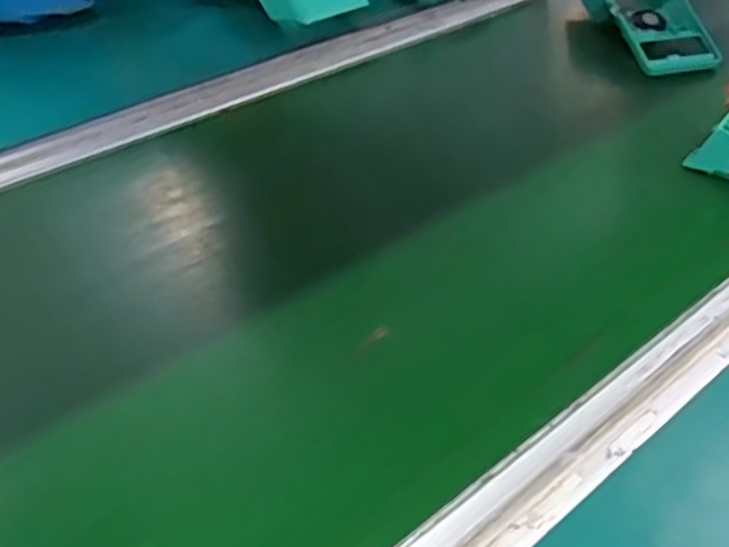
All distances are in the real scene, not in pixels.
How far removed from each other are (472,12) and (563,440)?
565 millimetres

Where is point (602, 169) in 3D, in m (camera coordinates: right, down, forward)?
(0.243, -0.107, 0.745)

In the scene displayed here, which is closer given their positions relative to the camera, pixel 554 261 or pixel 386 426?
pixel 554 261

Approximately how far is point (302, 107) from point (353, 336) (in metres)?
0.26

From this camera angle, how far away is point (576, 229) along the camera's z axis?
30.22 inches

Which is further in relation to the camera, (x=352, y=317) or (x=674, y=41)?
(x=352, y=317)

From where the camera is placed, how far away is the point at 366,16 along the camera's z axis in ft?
2.60

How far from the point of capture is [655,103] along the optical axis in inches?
28.65

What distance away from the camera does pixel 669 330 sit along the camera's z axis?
0.43m

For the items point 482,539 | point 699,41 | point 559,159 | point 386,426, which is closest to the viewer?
point 482,539

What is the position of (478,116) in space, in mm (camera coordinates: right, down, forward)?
(124, -169, 803)

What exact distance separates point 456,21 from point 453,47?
3.3cm

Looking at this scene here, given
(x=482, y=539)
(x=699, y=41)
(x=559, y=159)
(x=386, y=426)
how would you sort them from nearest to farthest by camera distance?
(x=482, y=539), (x=699, y=41), (x=559, y=159), (x=386, y=426)

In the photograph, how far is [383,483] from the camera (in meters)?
0.87

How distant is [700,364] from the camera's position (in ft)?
1.33

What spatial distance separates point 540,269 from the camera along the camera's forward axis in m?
0.80

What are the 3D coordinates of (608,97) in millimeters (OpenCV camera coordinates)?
(251, -182, 752)

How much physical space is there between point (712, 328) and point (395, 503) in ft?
1.71

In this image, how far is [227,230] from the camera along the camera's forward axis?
2.889 ft

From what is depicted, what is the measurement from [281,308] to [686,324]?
0.54 metres

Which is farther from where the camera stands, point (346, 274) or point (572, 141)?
point (346, 274)

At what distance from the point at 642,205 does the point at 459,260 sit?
0.21m

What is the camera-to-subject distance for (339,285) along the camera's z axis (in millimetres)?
880
